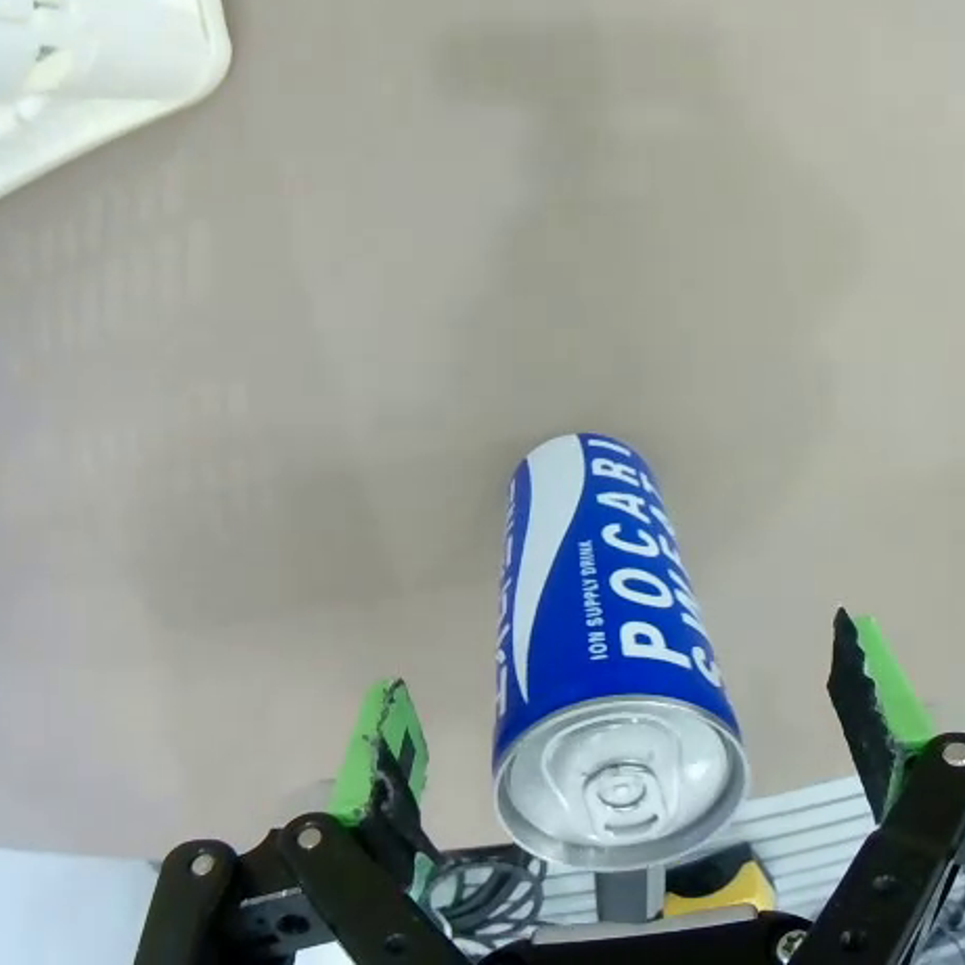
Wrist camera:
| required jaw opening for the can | 48 millimeters |
